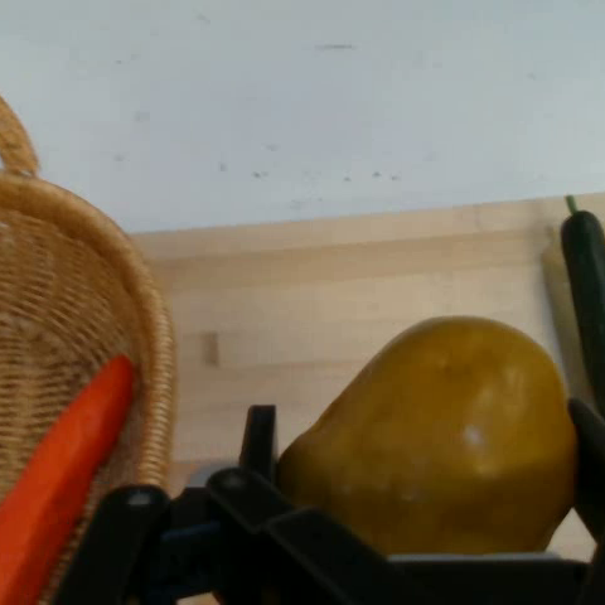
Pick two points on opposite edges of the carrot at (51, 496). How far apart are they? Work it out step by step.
Real size ≈ 3.1 cm
Edges: (21, 476), (81, 516)
Size in the image = sqrt((81 - 21)^2 + (516 - 476)^2) = 72 px
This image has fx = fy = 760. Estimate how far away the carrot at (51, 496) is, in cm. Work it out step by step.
Distance from the camera = focal length * real size / size in the image = 760 * 3.1 / 72 = 32.7 cm
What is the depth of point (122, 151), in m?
0.497
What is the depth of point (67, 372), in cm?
38.3
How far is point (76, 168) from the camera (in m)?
0.493
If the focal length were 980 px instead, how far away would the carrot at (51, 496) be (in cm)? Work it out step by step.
Distance from the camera = focal length * real size / size in the image = 980 * 3.1 / 72 = 42.2 cm
